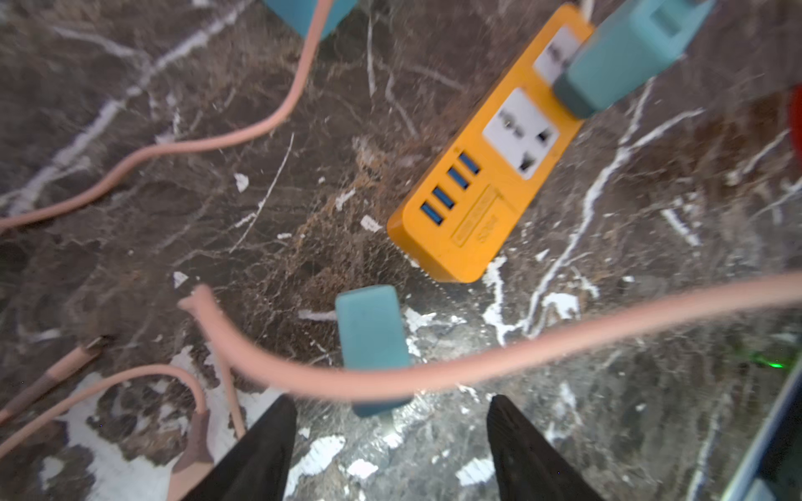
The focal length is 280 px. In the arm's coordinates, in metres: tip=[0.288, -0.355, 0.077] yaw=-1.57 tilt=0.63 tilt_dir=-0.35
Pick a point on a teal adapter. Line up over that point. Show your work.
Teal adapter: pixel (641, 39)
Going straight down, the gripper lands at: (366, 363)
Error right in the image ≈ 0.096 m
Error up in the image ≈ 0.129 m
Image right, in the arm's axes = (cos(yaw), sin(yaw)) = (cos(-1.57), sin(-1.57)) = (0.001, -1.000)
Image up, in the arm's axes = (-sin(yaw), cos(yaw)) = (1.000, 0.001)
Move = error right × image right + error up × image up = 0.096 × (0.001, -1.000) + 0.129 × (1.000, 0.001) = (0.129, -0.096) m
New position = tip + move = (0.288, -0.355) + (0.129, -0.096) = (0.417, -0.451) m
Length of the move = √(0.129² + (-0.096)²) = 0.161 m
Lined up already (within 0.02 m)? 0.161 ≥ 0.02, so no
